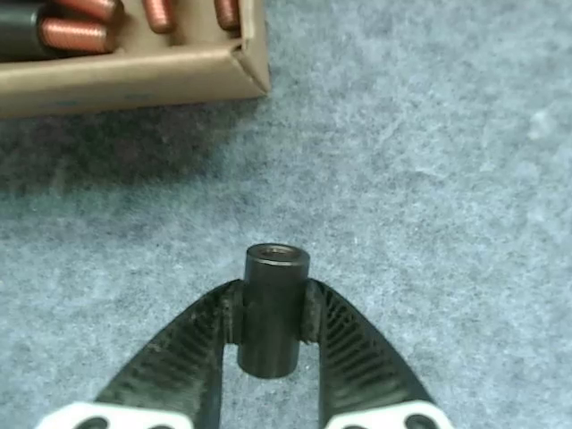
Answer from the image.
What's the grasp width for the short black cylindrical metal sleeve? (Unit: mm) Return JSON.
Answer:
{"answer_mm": 17}
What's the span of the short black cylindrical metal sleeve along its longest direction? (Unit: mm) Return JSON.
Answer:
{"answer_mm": 39}
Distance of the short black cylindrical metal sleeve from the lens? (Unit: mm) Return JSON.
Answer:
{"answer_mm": 110}
